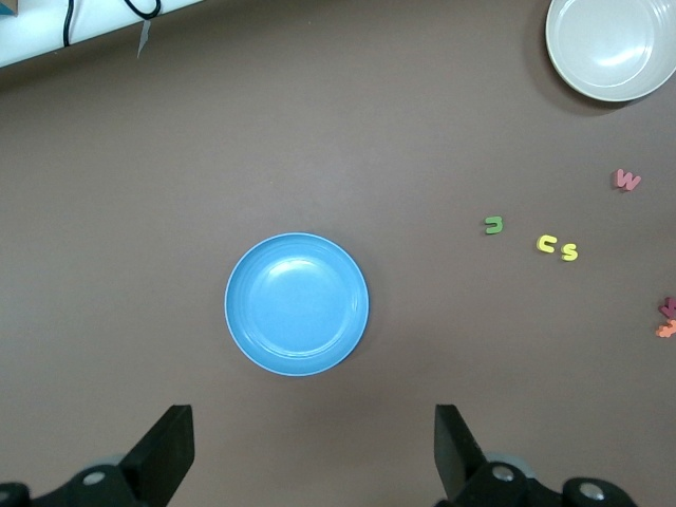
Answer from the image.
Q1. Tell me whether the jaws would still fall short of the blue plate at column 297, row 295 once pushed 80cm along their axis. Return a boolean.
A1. false

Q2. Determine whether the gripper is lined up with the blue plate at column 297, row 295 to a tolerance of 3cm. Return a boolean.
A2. false

